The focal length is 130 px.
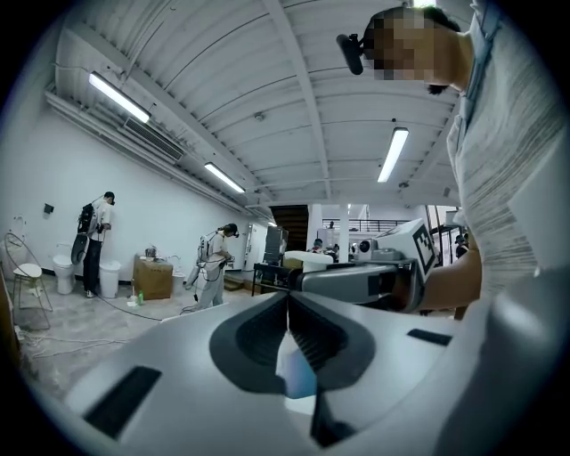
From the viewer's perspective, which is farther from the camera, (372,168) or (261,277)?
(261,277)

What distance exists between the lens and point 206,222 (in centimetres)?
346.0

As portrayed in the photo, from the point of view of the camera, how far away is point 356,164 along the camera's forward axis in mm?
2188

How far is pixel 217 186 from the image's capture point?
360.8cm

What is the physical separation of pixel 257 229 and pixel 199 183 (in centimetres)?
264.4

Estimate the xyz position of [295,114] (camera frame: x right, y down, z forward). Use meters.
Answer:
(0.126, -1.471, 1.436)

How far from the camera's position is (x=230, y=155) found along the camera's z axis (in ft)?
7.257

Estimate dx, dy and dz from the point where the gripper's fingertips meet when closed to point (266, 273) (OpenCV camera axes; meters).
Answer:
(-0.495, 1.145, 3.270)

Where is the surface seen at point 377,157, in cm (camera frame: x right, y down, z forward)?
(157.4, -121.7, 189.4)

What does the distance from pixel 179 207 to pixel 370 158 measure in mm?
4118

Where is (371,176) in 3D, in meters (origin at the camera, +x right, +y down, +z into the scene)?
(1.764, -1.048, 2.382)

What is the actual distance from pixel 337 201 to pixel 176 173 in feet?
12.288

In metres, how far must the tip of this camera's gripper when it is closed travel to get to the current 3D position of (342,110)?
2.005

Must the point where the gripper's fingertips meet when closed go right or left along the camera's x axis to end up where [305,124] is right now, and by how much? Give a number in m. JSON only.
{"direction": "right", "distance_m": 0.272}

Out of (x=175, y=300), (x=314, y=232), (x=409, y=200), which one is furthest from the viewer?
(x=314, y=232)

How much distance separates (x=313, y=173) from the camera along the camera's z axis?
8.815 ft

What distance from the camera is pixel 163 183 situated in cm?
228.1

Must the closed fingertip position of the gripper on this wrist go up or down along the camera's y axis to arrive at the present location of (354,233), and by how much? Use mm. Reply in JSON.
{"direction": "down", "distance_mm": 283}

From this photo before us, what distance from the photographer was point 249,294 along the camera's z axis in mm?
3248

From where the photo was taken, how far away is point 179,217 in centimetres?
270.8

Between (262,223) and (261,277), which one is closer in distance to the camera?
(261,277)

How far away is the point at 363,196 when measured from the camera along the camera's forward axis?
311.0cm

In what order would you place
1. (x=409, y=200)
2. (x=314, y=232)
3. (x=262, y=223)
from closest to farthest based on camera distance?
(x=409, y=200) < (x=314, y=232) < (x=262, y=223)

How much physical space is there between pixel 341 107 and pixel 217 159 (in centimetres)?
238.8

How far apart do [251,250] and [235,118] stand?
4.031 meters

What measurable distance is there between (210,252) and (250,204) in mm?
2714
